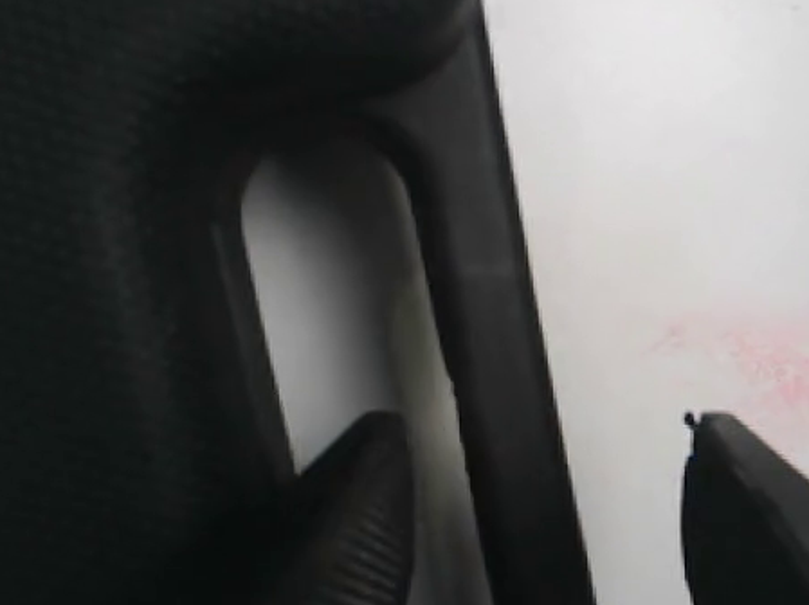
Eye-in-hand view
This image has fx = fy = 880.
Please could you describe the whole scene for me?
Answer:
A large black object with a textured surface fills the left side, with a long rounded opening near its edge. Two dark gripper fingertips reach in from the bottom, one over the opening and the other to the right of the black rim. The surface on the right is whitish with a faint pink or red smudge.
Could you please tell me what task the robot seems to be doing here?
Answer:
The gripper seems to be about to grasp the black rim beside a slot-shaped opening, perhaps to lift or move the black object.
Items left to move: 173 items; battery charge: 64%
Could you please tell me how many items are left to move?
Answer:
173 items
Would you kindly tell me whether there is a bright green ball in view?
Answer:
No, there is no bright green ball in view.
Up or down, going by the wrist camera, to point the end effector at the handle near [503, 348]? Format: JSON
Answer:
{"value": "up"}
